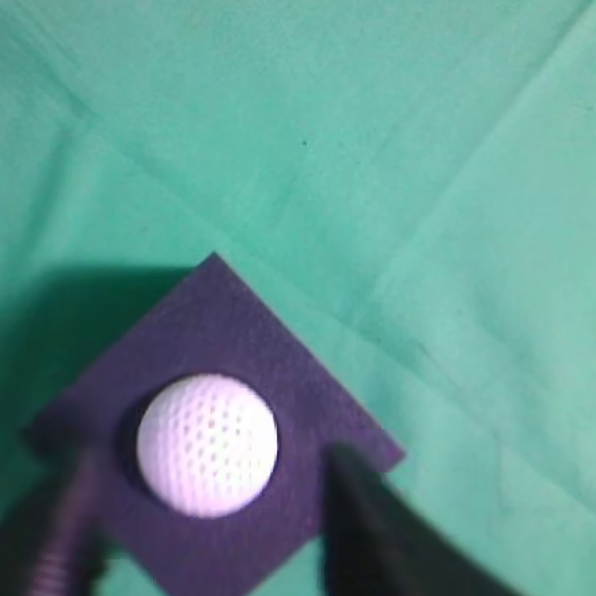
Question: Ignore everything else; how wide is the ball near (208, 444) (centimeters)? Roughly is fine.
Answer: 4 cm

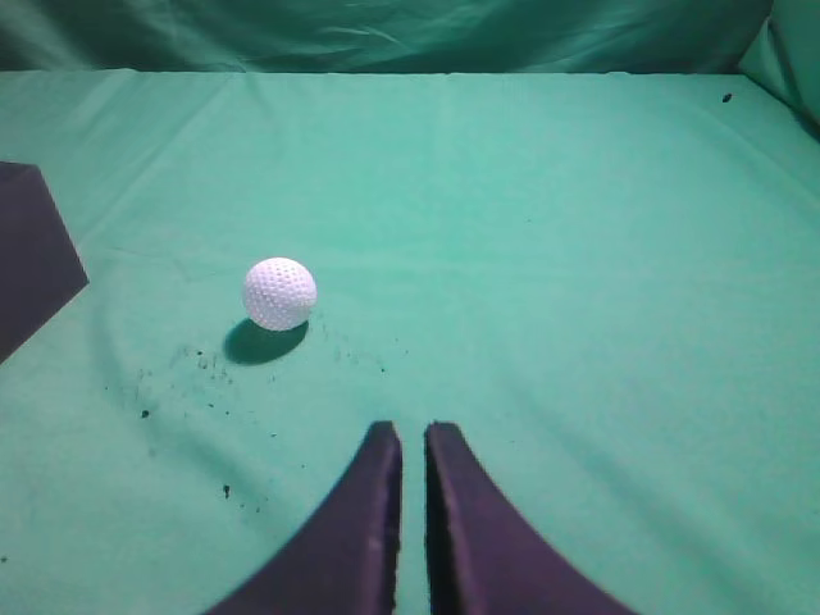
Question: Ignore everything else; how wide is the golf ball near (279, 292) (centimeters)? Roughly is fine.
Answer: 4 cm

